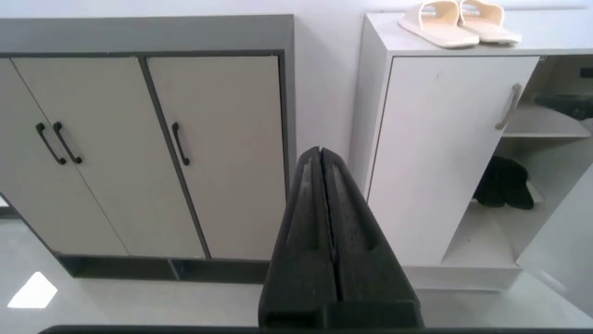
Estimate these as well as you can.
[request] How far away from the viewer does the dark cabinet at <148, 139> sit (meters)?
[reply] 0.633 meters
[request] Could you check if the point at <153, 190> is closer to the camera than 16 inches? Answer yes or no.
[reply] no
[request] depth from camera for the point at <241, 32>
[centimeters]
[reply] 59.6 centimeters
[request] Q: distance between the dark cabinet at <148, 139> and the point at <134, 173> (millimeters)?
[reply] 112 millimeters
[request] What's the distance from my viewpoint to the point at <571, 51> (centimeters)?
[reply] 50.9 centimeters
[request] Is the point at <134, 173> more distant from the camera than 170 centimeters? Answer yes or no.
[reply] no
